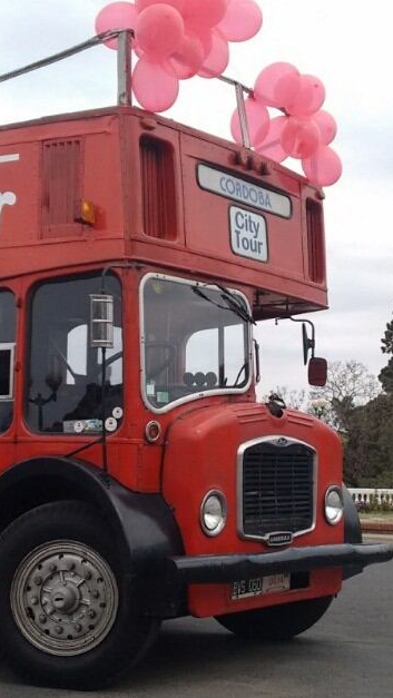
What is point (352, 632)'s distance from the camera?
9.42 metres

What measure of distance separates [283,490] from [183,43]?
121 inches

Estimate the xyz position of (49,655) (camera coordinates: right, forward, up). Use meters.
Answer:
(-0.85, 7.06, -1.76)

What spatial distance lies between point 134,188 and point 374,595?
6.16 meters

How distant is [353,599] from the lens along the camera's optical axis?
11.7 meters

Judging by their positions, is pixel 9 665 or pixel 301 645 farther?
pixel 301 645

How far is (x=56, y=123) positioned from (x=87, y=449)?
209 centimetres

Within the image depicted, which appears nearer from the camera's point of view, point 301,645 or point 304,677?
point 304,677

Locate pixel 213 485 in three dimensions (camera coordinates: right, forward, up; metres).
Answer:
(0.10, 7.17, -0.80)

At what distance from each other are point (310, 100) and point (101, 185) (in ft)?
8.85

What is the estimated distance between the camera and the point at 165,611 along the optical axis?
680 cm

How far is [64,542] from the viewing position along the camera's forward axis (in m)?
7.15

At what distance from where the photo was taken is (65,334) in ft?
24.9

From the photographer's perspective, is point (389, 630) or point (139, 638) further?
point (389, 630)

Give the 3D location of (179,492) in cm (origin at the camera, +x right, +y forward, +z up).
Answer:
(-10, 712, -83)

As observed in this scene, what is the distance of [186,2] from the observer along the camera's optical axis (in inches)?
342

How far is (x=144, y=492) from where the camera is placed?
7.10 meters

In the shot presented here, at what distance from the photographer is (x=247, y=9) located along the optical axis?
9.44 meters

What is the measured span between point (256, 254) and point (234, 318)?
1.95 ft

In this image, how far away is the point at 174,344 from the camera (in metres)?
7.57

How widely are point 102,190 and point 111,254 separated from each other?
0.42 metres
